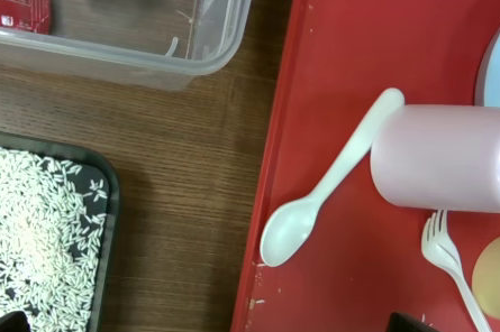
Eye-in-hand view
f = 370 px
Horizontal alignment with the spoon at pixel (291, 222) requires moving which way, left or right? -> right
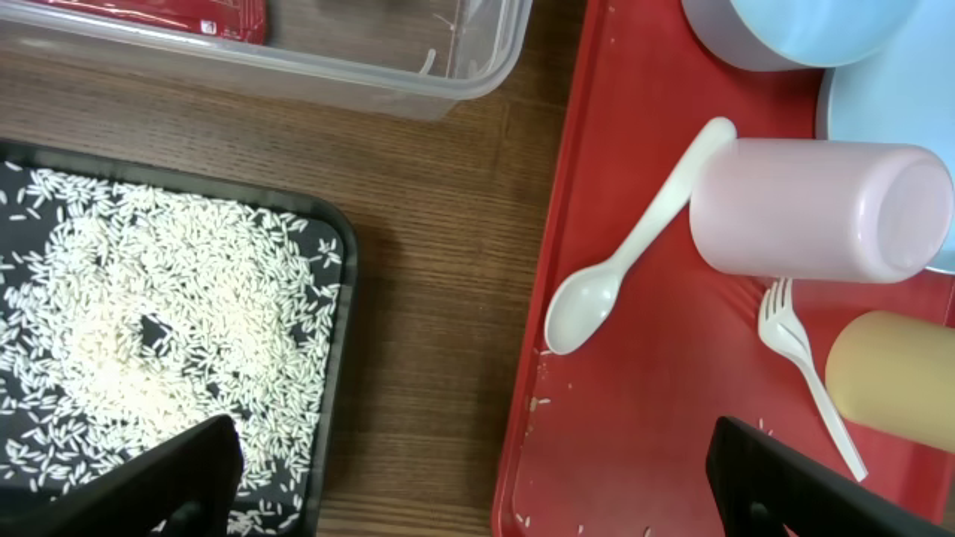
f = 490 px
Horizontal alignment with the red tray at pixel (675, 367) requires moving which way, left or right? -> right
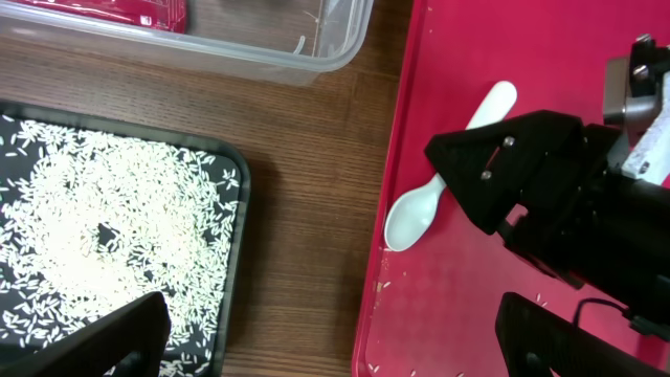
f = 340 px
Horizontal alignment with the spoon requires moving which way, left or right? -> right
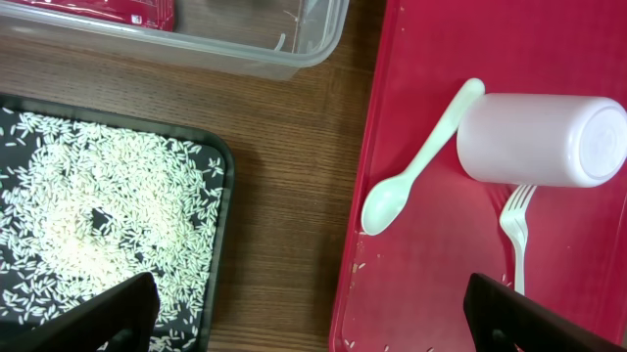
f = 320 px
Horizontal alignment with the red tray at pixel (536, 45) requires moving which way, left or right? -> right
